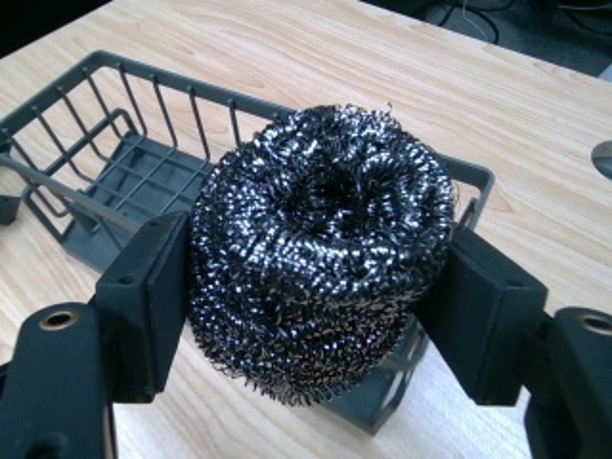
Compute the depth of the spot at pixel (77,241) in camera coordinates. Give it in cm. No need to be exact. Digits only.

26

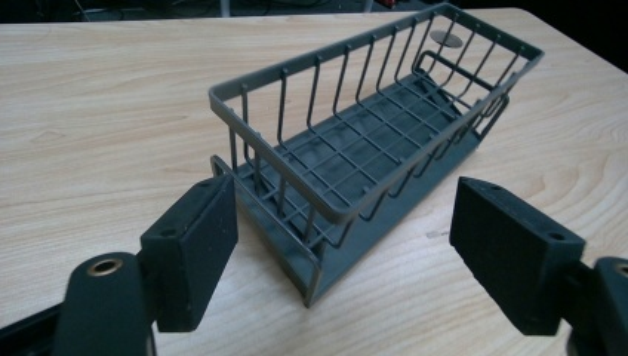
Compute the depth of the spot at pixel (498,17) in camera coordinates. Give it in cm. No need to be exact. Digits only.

56

